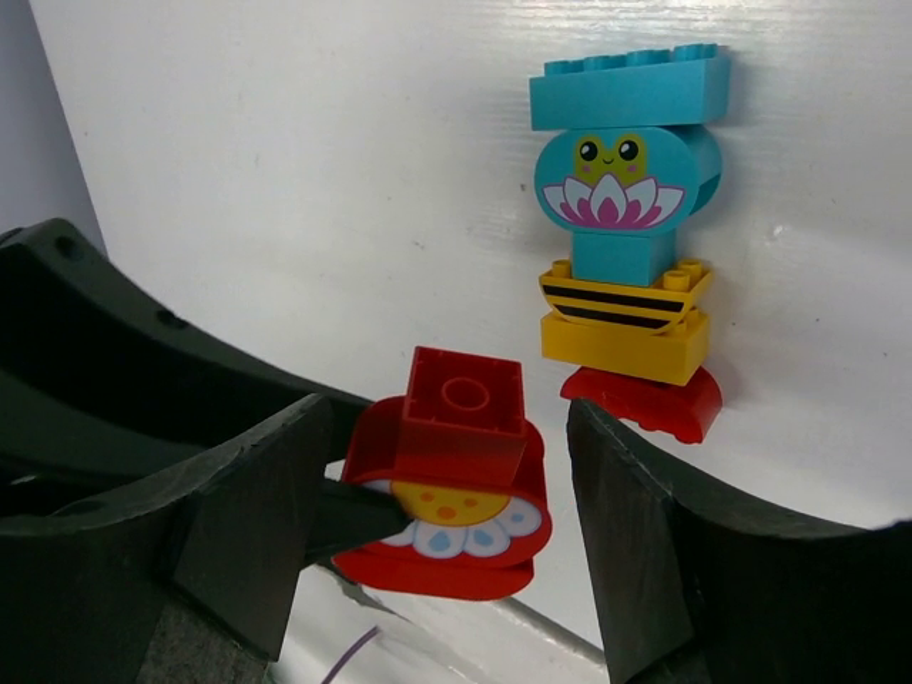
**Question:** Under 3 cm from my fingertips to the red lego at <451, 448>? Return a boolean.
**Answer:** True

